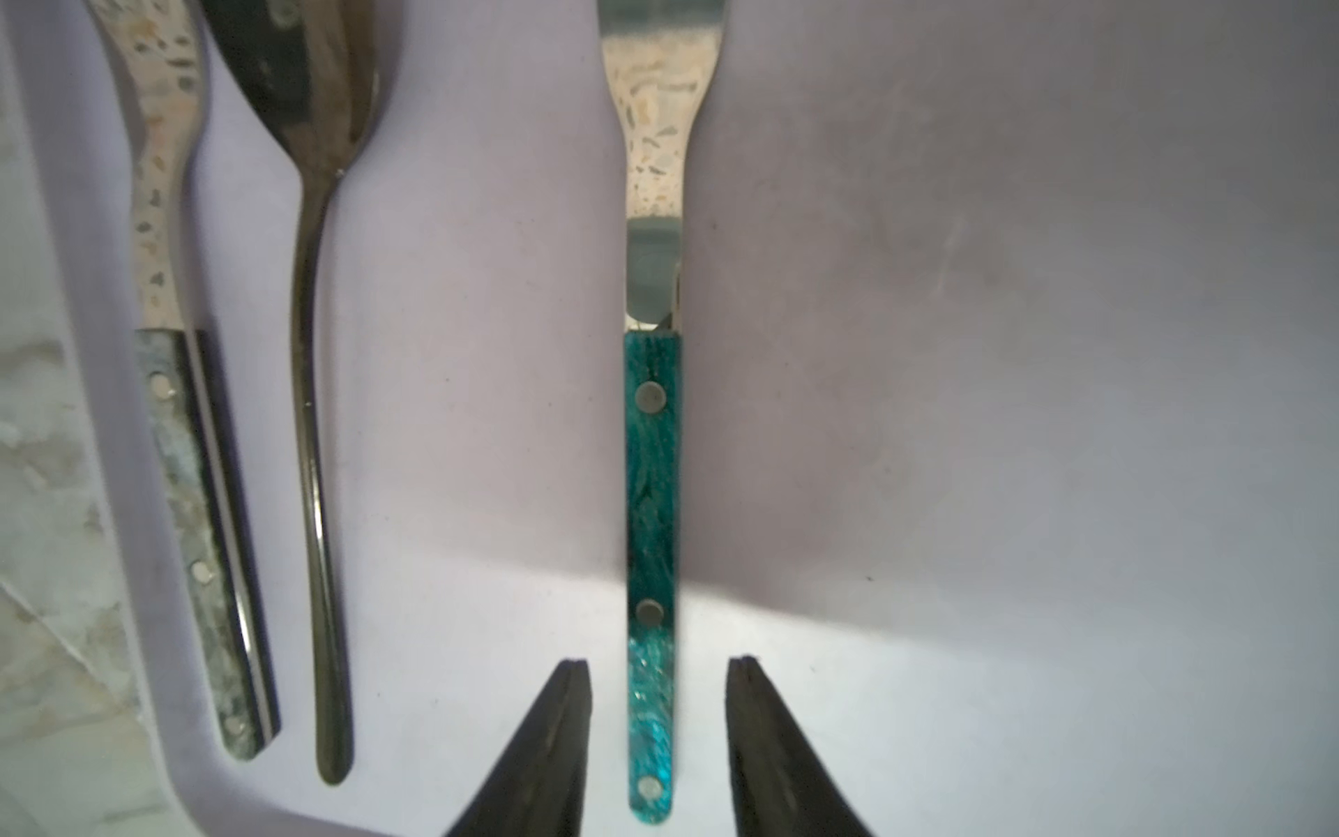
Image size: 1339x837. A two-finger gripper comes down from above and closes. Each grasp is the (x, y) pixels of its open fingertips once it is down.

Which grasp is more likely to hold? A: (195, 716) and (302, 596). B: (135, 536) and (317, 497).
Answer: B

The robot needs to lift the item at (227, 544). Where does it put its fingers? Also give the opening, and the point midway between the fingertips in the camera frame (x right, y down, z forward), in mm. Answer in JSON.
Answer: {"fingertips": [[162, 501], [276, 512]], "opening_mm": 35, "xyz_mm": [-118, 22, 125]}

